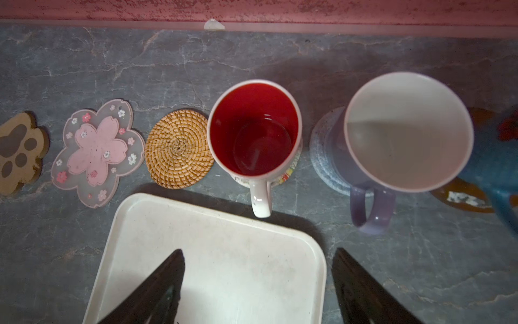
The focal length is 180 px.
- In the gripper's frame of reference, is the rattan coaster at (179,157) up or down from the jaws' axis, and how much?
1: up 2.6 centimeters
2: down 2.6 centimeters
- 2
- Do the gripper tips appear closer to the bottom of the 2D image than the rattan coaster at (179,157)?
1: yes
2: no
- 1
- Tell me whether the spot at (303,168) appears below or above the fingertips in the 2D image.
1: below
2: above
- 2
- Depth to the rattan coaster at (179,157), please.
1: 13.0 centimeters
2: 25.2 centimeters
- 2
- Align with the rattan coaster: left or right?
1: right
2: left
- 2
